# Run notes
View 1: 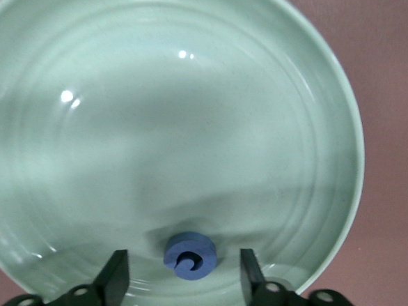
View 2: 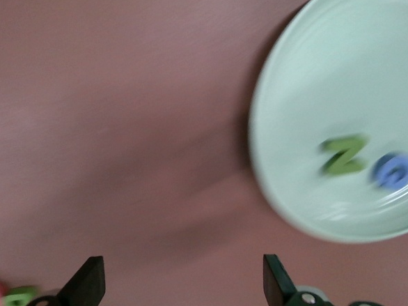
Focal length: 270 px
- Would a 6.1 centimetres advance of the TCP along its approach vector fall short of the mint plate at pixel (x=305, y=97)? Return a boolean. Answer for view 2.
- False
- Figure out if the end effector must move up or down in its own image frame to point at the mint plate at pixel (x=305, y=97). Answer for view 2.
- Up
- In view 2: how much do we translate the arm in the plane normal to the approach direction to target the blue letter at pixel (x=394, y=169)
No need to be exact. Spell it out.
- Seventeen centimetres right, five centimetres up
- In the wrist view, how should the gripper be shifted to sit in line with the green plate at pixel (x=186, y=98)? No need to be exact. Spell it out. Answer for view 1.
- Zero centimetres right, nine centimetres up
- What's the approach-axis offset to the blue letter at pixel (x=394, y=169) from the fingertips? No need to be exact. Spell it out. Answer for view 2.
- Six centimetres
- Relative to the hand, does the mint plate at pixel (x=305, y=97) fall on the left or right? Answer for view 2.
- Right
